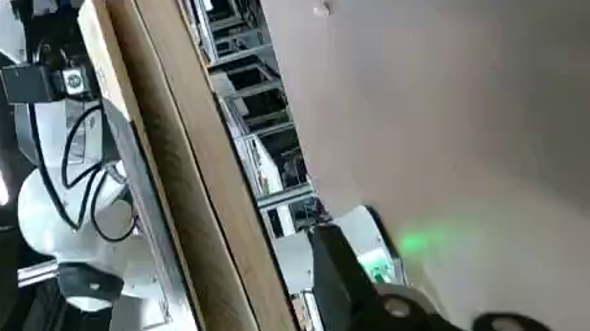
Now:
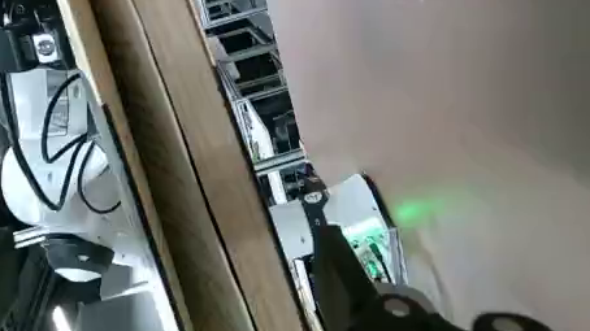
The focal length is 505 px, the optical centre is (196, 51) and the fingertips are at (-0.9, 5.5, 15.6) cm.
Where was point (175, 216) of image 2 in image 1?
[187, 217]
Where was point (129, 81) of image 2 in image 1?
[149, 104]
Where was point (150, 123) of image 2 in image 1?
[165, 139]
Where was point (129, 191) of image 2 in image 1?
[149, 193]
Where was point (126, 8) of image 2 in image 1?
[148, 50]
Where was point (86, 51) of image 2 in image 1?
[118, 81]
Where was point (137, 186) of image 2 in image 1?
[156, 187]
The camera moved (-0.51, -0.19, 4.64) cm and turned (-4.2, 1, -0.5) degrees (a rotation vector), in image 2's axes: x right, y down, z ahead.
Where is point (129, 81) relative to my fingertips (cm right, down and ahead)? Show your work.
Match in image 1: (149, 104)
Lens distortion: small, but the point shifts too little to triangulate reliably
Depth ≈ 16.5 cm
Right of the camera = (x − centre x) × depth ÷ focal length = (129 − 196) × 16.5 ÷ 505 = -2.2 cm
Down from the camera = (y − centre y) × depth ÷ focal length = (81 − 51) × 16.5 ÷ 505 = 1.0 cm
Offset = (right, down, depth) − fingertips = (-2.2, 1.0, 16.5) − (-0.9, 5.5, 15.6) = (-1.3, -4.5, 0.9) cm
Would the fingertips close on that exact spot? no
